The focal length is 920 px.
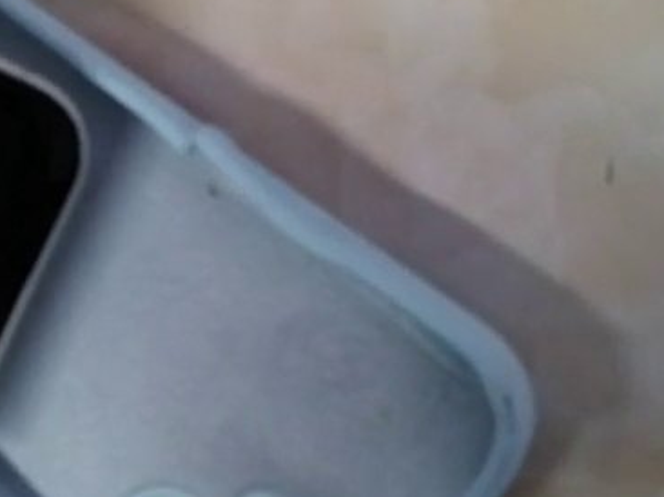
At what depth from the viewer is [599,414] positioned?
124 millimetres

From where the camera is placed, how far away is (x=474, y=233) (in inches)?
5.23

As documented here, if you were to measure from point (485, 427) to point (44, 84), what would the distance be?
0.267 feet

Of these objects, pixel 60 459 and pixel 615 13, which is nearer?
pixel 615 13

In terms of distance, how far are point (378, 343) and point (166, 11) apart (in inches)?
2.68

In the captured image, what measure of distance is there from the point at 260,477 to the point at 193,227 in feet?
0.136

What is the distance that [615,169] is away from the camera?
0.415ft

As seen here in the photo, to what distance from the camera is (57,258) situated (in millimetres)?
158

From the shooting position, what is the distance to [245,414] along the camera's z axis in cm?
14.3

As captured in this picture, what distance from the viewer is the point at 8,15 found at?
16.3cm

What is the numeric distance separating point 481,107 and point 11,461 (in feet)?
0.332

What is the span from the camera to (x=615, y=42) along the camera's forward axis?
0.420ft

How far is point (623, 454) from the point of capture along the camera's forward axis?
0.123m

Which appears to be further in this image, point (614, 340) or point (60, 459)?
point (60, 459)

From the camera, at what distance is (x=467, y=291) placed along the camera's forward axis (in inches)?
5.21

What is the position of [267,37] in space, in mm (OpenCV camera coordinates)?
(-10, -34, 148)

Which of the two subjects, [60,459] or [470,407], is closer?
[470,407]

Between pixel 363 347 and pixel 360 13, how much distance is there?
0.169 feet

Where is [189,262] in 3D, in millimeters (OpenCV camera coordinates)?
(-23, 2, 149)

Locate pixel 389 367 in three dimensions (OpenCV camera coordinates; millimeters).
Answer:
(8, 17, 135)

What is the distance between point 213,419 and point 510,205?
5.7cm
